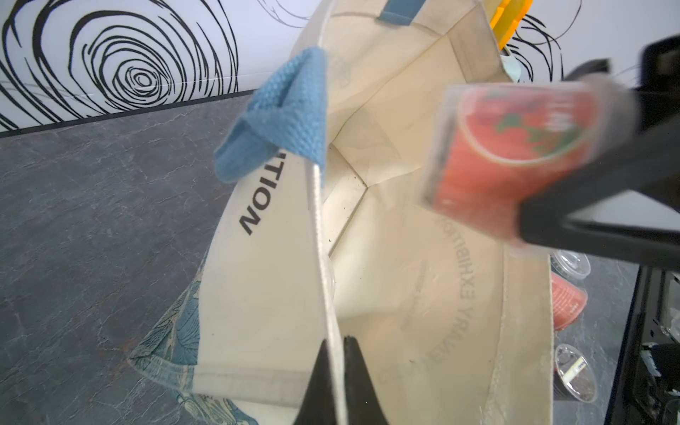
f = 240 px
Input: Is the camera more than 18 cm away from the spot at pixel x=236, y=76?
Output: Yes.
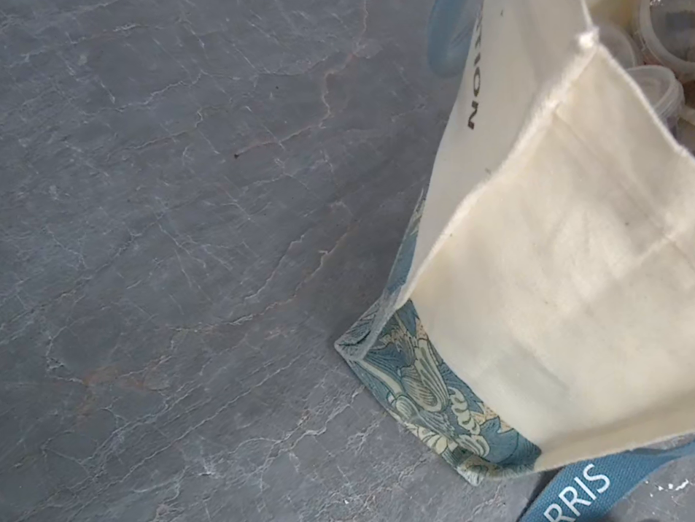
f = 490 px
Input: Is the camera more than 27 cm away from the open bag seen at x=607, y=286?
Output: No.
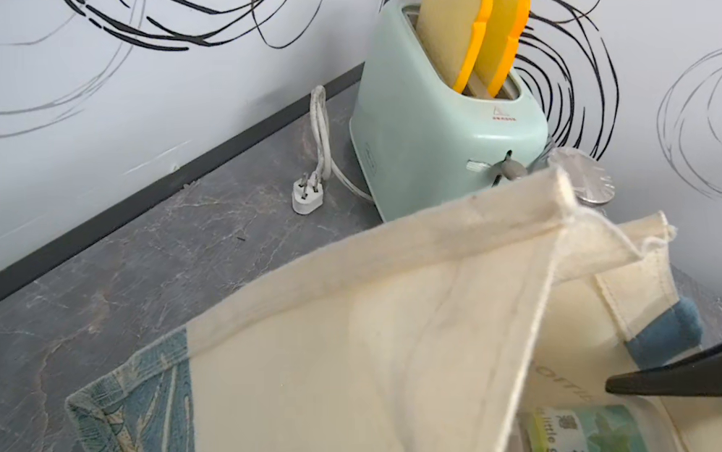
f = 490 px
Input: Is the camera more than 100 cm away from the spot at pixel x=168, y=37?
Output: No.
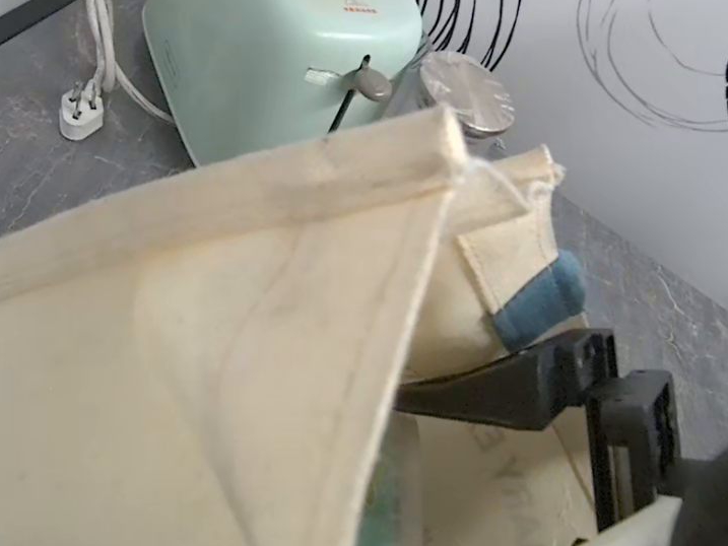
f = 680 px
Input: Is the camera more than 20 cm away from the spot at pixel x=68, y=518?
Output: No.
